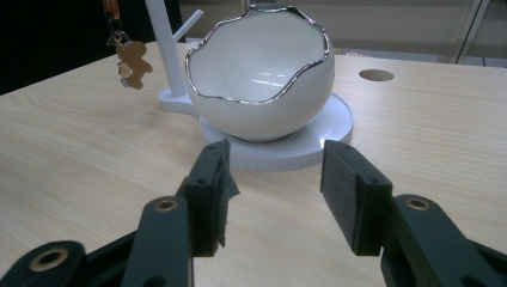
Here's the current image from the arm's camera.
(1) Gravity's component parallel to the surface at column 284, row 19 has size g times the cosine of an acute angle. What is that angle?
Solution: Approximately 35°
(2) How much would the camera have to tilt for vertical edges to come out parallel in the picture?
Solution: Approximately 35°
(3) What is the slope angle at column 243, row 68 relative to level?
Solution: Approximately 66°
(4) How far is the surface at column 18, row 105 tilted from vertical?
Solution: Approximately 90°
